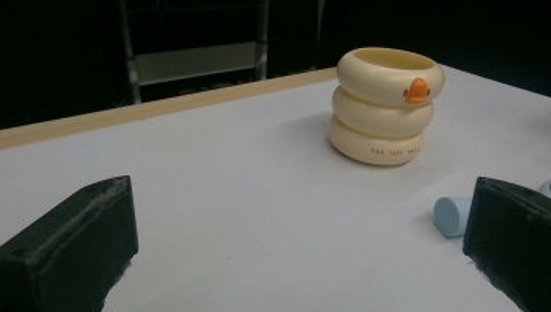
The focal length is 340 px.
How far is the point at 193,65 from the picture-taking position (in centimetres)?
182.7

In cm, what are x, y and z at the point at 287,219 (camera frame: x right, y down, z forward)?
(1.0, 5.2, 27.3)

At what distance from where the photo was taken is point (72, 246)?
61 millimetres

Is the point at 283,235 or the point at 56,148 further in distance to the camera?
the point at 56,148

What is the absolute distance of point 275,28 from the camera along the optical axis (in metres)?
2.06

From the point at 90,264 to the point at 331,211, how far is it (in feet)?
0.78

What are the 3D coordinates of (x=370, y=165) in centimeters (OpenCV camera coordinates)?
(9.8, 1.0, 35.3)

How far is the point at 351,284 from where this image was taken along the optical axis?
0.22 m

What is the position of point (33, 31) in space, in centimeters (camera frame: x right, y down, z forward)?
(-90.5, -46.4, 124.7)

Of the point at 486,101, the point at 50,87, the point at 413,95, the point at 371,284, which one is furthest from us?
the point at 50,87

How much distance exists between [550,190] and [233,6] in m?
1.79

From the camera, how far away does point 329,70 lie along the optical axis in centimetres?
69.0

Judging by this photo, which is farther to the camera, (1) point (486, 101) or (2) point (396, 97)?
(1) point (486, 101)

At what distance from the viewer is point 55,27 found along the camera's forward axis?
1249mm

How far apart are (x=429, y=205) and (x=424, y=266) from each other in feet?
0.25

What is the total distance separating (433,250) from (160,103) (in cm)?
41.4

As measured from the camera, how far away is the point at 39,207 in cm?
26.2

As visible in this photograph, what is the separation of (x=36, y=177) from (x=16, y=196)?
0.089 ft

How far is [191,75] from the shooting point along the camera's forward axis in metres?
1.84

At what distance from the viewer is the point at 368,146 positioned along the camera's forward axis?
33.3 cm

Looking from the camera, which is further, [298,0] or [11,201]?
[298,0]

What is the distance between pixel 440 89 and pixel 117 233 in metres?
0.32

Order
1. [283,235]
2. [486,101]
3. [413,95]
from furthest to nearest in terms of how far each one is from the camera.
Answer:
1. [486,101]
2. [413,95]
3. [283,235]
